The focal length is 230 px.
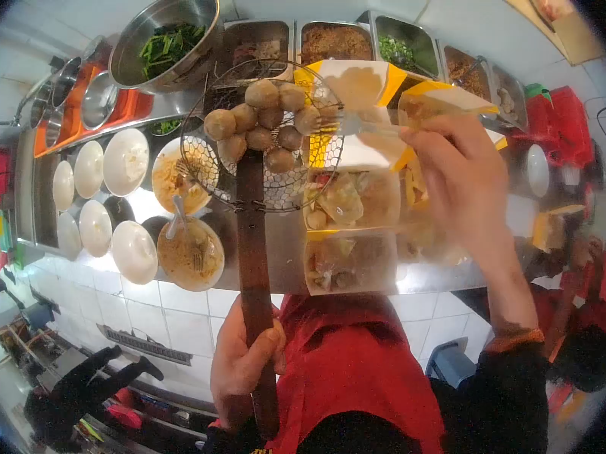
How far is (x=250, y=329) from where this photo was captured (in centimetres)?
22.6

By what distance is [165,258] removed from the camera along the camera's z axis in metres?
0.442

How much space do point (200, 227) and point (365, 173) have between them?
34.8 cm

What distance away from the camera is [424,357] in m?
1.504

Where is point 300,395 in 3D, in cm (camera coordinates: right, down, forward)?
(-0.1, 23.7, 26.6)

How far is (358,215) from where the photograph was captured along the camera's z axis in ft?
1.437

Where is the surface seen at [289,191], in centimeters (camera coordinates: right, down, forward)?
(-1.7, -4.5, 29.8)

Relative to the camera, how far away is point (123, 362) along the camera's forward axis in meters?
1.368

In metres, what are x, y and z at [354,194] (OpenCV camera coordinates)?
(0.098, -0.061, 0.436)

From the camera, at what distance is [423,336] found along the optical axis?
149.5 cm

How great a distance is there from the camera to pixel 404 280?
1.560 feet

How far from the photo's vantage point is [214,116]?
0.673ft

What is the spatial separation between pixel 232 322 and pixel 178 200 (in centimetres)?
30.6

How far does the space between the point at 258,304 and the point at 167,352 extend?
76.32 inches

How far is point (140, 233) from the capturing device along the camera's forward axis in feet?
1.577
